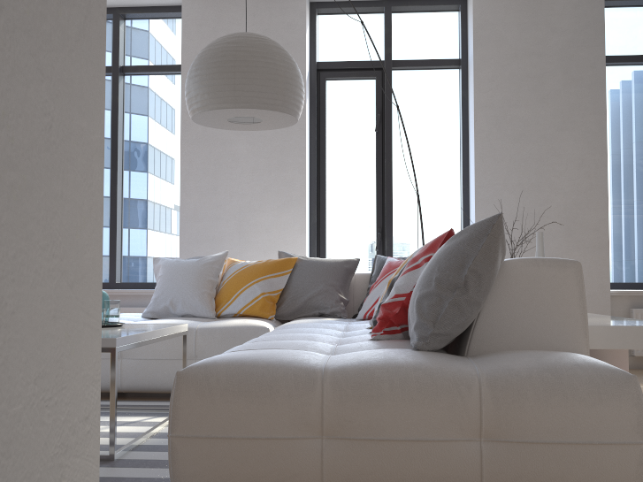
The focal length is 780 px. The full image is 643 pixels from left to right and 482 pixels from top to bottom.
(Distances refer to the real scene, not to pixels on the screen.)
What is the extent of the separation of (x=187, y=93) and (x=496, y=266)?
2.00 metres

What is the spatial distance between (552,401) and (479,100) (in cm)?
437

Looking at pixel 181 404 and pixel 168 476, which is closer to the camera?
pixel 181 404

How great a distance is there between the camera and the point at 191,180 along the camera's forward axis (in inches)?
244

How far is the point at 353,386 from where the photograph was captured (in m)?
2.07

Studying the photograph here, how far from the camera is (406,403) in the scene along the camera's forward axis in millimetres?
2045

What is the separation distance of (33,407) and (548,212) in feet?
19.7

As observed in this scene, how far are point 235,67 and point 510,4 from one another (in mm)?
3235

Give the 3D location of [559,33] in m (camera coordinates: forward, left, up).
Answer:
(6.06, -1.83, 1.60)

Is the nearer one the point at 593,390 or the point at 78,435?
the point at 78,435

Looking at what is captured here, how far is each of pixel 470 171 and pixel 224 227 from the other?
2009mm

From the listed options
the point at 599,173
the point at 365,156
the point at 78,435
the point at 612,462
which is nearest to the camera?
the point at 78,435

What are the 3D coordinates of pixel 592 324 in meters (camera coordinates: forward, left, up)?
(2.76, -0.95, -0.29)

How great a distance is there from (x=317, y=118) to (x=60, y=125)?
636cm

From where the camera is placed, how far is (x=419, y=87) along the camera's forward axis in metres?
6.58

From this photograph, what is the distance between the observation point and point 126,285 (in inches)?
257

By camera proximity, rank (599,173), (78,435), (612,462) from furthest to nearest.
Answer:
(599,173), (612,462), (78,435)

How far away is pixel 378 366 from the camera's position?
2.11 metres

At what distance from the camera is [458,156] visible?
6521mm

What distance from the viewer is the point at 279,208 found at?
613cm

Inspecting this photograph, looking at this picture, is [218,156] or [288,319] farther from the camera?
[218,156]

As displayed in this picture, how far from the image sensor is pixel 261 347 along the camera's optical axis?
8.66ft

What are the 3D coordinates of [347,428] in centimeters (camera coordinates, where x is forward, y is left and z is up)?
(205, -7, -49)
